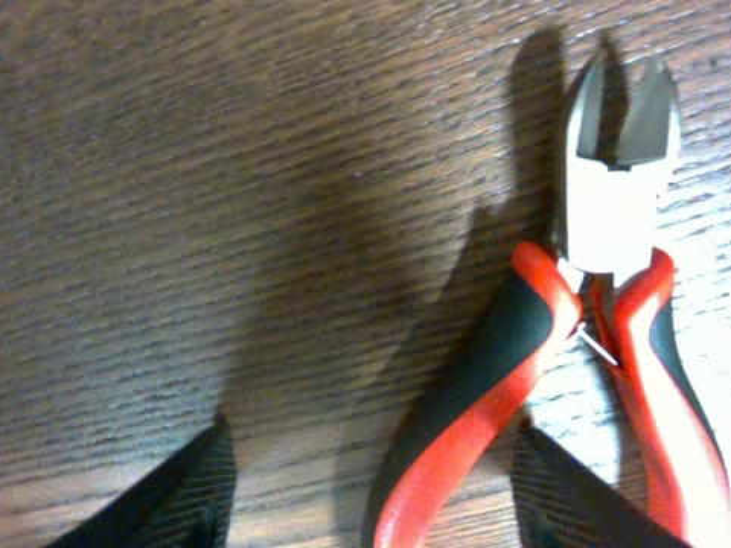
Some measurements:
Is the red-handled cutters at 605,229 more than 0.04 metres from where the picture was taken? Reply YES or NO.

YES

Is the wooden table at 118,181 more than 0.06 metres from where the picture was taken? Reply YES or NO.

YES

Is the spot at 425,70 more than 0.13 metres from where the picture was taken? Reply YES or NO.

NO

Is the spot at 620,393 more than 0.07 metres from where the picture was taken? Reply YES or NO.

YES

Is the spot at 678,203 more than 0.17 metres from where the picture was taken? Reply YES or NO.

NO

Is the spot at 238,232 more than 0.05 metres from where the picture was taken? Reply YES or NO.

YES

